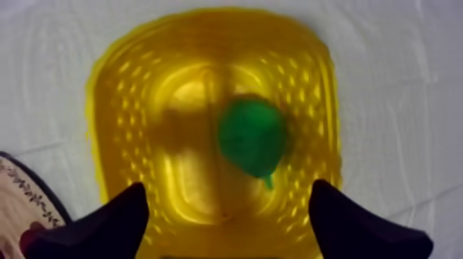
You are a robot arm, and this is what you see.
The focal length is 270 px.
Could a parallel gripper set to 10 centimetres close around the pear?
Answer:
yes
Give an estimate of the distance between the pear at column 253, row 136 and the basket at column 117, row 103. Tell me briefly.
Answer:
roughly 12.8 centimetres
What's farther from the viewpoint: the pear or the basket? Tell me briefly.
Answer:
That would be the pear.
